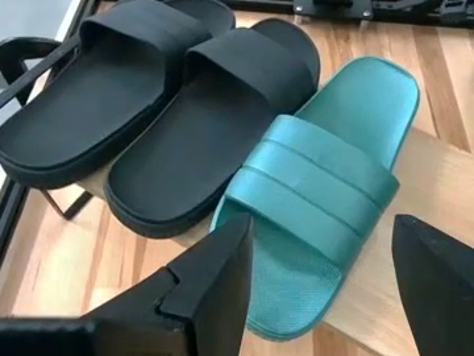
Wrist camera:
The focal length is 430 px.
How far forward of the tool tip is the black slide at pixel (253, 67), along the tool axis in millimetres? Return JSON.
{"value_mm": 245}
Whether the black slide at pixel (253, 67) is to the gripper's right. Return JSON.
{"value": false}
Tell me whether the black slide at pixel (253, 67) is above or below the gripper axis in the wrist view, and how far. (in millimetres) Return JSON. Use signs: + is up.
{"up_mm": 10}
